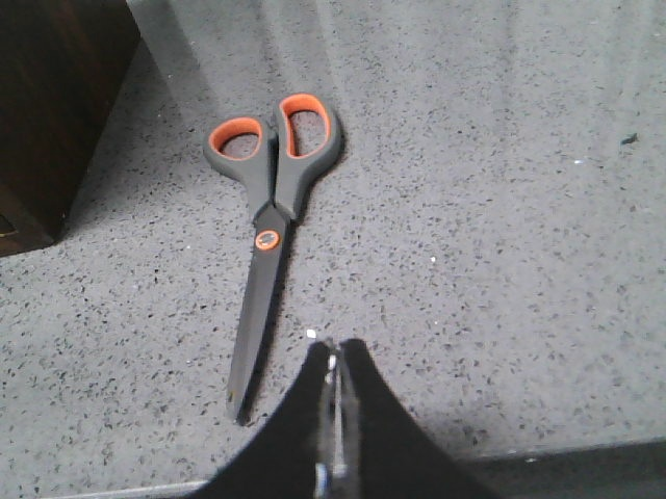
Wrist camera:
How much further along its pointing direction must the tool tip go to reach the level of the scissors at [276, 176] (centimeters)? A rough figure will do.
16 centimeters
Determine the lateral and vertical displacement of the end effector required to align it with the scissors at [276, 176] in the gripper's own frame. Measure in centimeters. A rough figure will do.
3 centimeters left, 1 centimeter up
